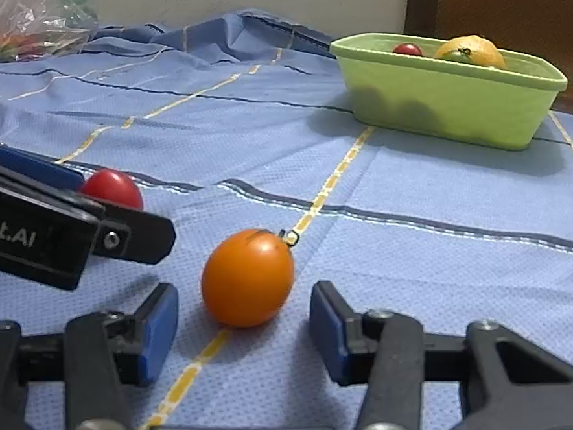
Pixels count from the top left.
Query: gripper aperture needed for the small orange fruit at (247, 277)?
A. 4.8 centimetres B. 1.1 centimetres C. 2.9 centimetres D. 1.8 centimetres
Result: C. 2.9 centimetres
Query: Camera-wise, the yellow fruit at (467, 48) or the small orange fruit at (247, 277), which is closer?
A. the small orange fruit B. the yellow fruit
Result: A. the small orange fruit
